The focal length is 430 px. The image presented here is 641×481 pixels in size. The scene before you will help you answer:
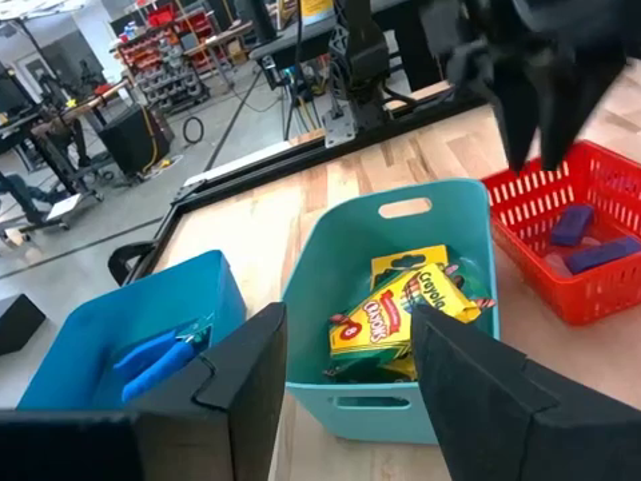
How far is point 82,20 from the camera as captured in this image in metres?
3.689

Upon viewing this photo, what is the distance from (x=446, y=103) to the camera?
63.9 cm

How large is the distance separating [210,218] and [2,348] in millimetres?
2007

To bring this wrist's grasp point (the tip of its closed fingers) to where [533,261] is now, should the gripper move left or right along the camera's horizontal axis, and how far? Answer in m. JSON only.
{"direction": "right", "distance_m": 0.132}

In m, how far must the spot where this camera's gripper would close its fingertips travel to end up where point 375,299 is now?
0.224

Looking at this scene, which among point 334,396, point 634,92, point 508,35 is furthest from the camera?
point 634,92

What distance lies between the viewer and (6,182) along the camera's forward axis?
305.7 centimetres

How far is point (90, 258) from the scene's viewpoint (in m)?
2.571

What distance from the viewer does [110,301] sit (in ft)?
1.423

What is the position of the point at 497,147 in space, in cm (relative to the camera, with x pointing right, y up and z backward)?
(21.2, 11.1, -52.3)

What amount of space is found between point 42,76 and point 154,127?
3.188ft

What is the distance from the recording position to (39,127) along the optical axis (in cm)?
312.9

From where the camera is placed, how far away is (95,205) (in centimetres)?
335.2

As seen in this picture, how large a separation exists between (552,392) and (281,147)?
72.1cm

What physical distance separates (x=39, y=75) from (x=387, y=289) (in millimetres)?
4075

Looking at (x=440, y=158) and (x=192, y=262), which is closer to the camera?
(x=192, y=262)

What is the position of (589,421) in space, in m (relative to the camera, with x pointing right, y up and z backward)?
(0.031, -0.021, -0.050)

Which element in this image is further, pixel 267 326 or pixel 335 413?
pixel 335 413

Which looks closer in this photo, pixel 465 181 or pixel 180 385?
pixel 180 385

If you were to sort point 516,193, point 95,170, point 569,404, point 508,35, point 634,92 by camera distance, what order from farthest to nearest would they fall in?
point 95,170
point 634,92
point 516,193
point 508,35
point 569,404

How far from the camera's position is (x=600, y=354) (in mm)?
260

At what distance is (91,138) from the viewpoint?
3586mm

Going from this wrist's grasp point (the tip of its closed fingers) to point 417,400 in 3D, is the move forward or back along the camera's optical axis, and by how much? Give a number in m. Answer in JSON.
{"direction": "forward", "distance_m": 0.104}

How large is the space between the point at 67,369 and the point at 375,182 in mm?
402

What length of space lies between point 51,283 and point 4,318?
0.477m

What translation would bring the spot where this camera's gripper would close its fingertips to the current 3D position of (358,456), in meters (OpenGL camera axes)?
(0.016, -0.112, -0.154)

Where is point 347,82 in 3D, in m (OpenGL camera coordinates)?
(0.041, 0.237, -0.650)
